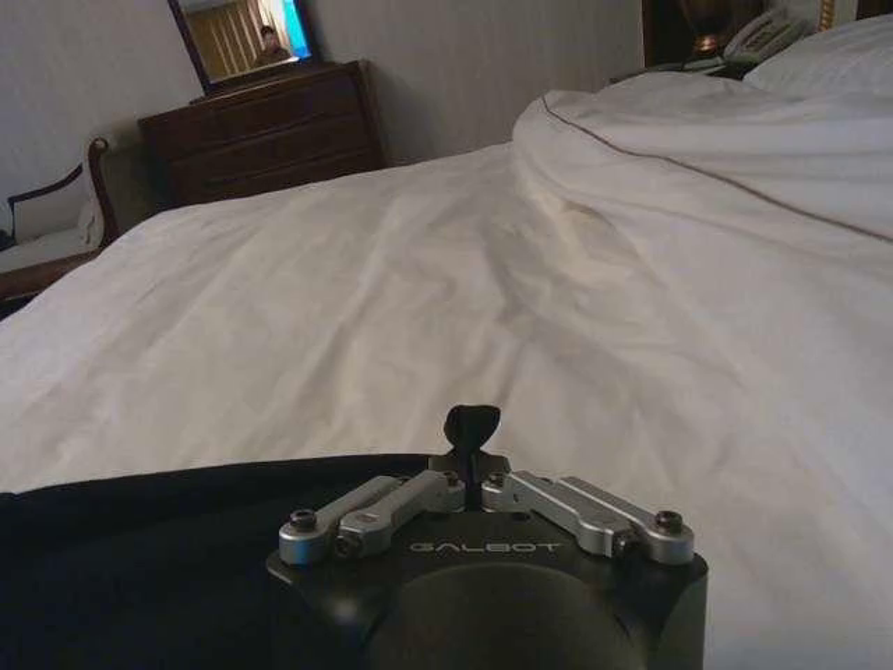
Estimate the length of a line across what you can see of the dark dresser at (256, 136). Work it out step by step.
Real size ~ 114.8 cm
Edges: (154, 160), (372, 111)
Size in the image = sqrt((372 - 154)**2 + (160 - 111)**2) = 223 px
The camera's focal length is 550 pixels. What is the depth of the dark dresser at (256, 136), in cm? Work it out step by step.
Distance from the camera = focal length * real size / size in the image = 550 * 114.8 / 223 = 283.1 cm
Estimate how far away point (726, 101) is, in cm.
90.8
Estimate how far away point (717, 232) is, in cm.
43.8
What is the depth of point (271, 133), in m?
2.739
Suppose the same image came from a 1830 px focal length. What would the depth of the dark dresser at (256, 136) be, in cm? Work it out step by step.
Distance from the camera = focal length * real size / size in the image = 1830 * 114.8 / 223 = 942.1 cm
